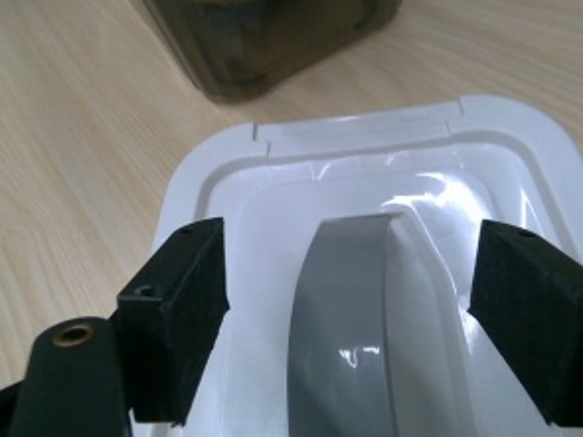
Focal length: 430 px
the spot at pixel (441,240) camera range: 0.164 metres
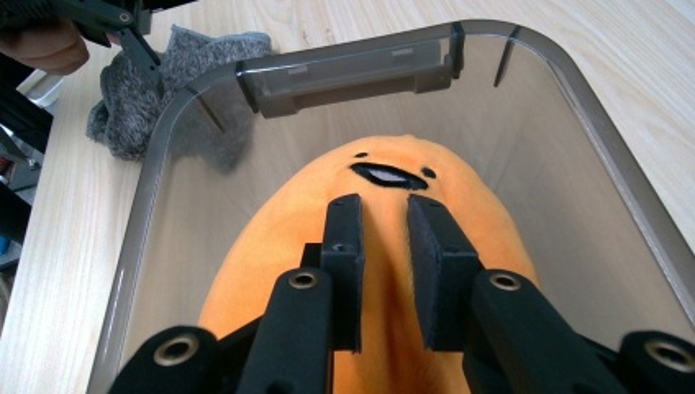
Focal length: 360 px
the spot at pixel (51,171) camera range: 0.318 metres
